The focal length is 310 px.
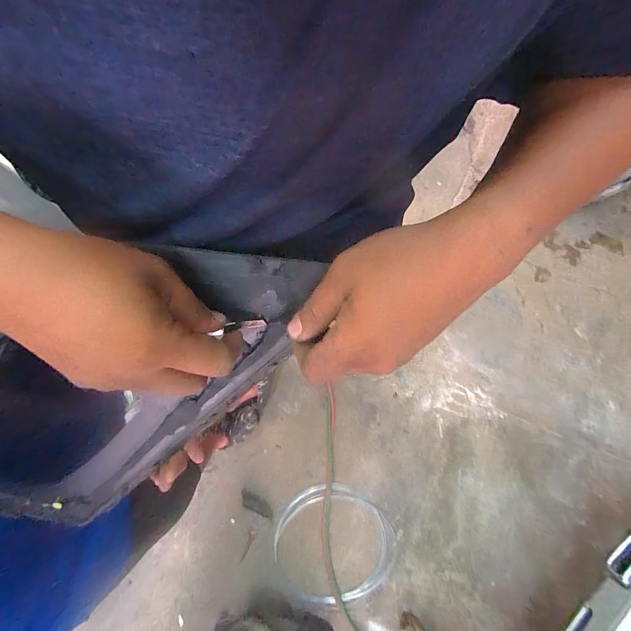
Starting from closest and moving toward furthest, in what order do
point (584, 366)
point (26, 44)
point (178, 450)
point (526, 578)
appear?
point (26, 44), point (178, 450), point (526, 578), point (584, 366)

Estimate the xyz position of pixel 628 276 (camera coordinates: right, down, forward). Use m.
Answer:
(1.455, -0.181, 1.444)

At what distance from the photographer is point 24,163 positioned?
24.3 cm

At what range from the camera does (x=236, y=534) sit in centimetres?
123.6

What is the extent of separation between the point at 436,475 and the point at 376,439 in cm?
29.3

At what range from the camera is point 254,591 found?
118.9 centimetres

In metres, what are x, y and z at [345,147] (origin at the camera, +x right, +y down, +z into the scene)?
(0.017, -0.093, 0.172)

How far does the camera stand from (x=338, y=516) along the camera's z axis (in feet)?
4.186

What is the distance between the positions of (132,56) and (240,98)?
0.051 meters

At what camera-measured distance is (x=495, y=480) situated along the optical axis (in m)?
1.301

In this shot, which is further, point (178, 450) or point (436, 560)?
point (436, 560)

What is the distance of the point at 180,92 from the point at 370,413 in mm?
1334

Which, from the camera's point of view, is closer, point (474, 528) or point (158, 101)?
point (158, 101)

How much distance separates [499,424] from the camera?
135.0 centimetres

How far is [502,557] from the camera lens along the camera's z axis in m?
1.237

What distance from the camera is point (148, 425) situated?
1.052ft

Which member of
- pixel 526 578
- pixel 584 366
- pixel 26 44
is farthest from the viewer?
pixel 584 366

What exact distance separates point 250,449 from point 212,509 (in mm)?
272

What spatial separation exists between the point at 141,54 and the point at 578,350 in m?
1.808

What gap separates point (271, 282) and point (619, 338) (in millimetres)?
1819

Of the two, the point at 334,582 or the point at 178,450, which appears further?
the point at 334,582

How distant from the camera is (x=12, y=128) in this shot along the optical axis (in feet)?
0.681

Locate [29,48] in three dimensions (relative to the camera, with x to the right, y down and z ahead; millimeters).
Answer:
(-132, -124, 144)
